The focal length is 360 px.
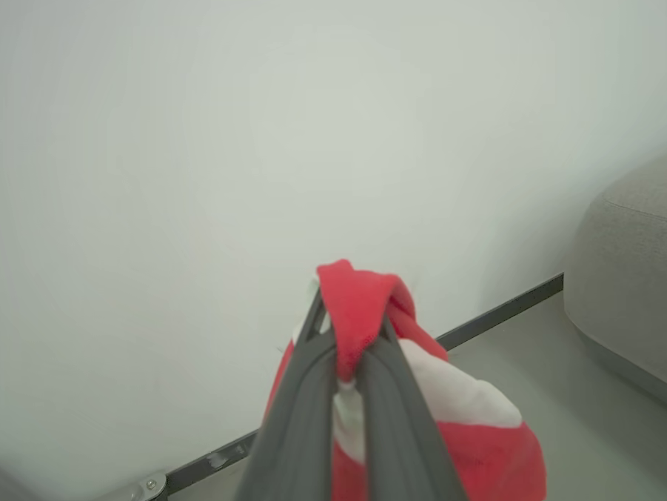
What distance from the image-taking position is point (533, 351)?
72.9 centimetres

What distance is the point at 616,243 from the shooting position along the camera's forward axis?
488 mm

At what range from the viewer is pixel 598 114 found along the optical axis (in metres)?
0.69

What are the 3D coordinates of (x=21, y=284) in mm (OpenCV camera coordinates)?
(-450, 50, 525)

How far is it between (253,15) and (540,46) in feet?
1.57

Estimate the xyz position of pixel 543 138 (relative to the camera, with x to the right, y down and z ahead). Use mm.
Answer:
(406, -218, 673)

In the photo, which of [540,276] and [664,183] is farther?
[540,276]

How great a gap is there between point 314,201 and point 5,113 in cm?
41.7

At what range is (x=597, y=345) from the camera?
57.8 centimetres

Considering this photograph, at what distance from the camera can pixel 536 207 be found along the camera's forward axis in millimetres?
732

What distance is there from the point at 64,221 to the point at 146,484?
50.4cm

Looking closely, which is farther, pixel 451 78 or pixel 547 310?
pixel 547 310

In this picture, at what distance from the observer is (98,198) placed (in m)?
0.52

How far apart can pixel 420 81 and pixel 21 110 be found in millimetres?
552

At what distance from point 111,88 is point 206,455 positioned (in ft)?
2.20

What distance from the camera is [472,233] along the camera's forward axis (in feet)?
2.33

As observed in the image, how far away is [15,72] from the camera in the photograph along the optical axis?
44.1 centimetres

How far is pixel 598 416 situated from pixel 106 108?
89.4 cm

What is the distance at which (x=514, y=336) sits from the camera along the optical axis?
78.2cm

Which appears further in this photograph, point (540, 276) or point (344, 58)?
point (540, 276)

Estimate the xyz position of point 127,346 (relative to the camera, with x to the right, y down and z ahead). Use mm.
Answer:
(-338, 158, 598)
